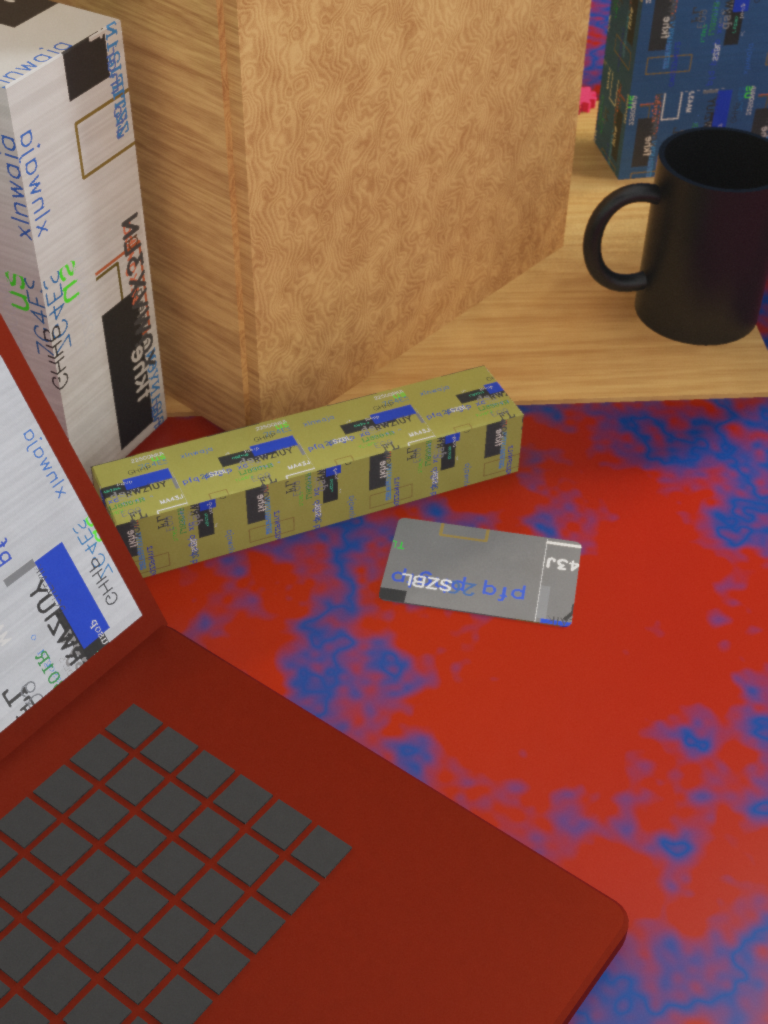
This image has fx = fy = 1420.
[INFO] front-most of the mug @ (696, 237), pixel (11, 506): Pixel (11, 506)
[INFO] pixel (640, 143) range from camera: 88.1 cm
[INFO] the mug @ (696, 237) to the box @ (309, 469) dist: 24.5 cm
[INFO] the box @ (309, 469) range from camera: 63.8 cm
